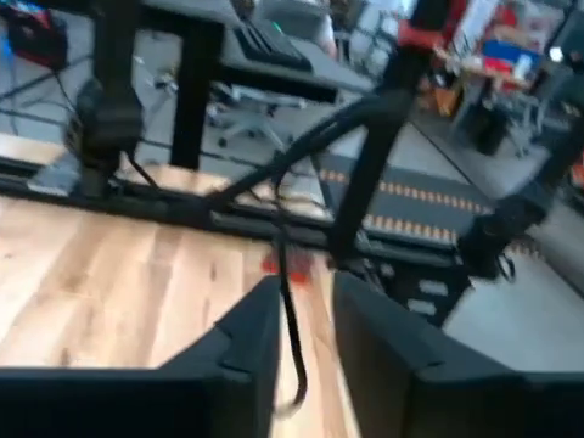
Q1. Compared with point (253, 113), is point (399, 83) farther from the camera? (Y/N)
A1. N.

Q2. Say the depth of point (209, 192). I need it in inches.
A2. 21.9 inches.

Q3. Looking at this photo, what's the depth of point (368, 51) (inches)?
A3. 202.0 inches.

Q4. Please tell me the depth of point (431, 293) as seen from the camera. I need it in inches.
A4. 25.6 inches.

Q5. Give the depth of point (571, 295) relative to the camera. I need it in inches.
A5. 91.0 inches.

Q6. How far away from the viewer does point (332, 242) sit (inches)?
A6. 23.6 inches.

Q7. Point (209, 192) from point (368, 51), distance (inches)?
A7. 203.2 inches.

